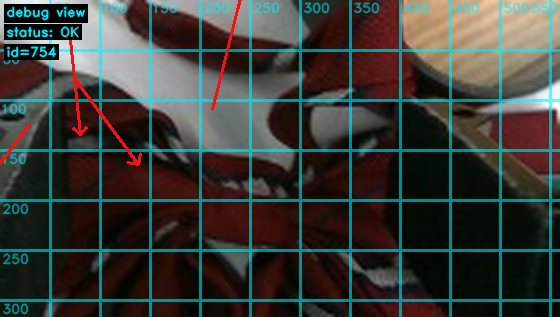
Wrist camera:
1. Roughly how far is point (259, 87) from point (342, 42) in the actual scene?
Straight line: 3.9 centimetres.
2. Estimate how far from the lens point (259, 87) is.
Point (259, 87) sits about 13.1 centimetres away.
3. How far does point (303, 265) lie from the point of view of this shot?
It's about 11.5 centimetres away.
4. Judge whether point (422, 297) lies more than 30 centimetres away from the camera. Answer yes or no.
No
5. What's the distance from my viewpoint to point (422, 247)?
Roughly 9.1 centimetres from the viewpoint.
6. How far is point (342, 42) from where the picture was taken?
Its depth is about 9.4 centimetres.
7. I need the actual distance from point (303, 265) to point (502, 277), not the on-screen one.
It comes to 4.5 centimetres.
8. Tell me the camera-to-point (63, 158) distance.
It's about 8.9 centimetres away.
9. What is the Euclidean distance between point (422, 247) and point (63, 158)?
The distance is about 5.0 centimetres.
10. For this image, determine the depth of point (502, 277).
The camera is 7.6 centimetres from point (502, 277).
